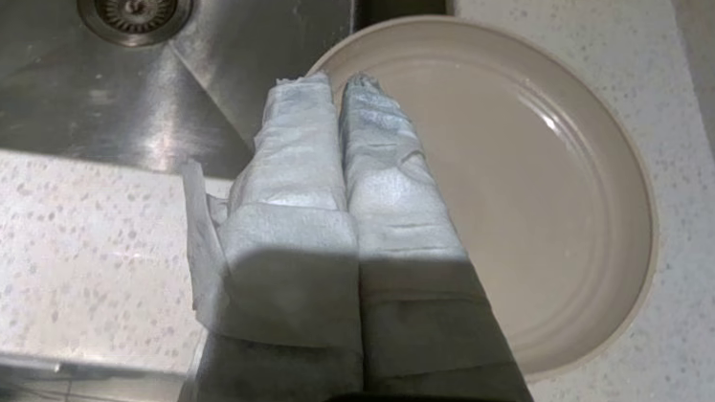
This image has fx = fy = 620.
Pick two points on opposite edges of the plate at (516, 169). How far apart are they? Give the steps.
Real span ≈ 19.3 cm
Edges: (410, 17), (626, 327)
Span in the image = √((626 − 410)² + (327 − 17)²) = 378 px
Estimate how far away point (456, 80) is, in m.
0.365
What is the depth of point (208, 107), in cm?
59.9
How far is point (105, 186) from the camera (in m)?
0.317
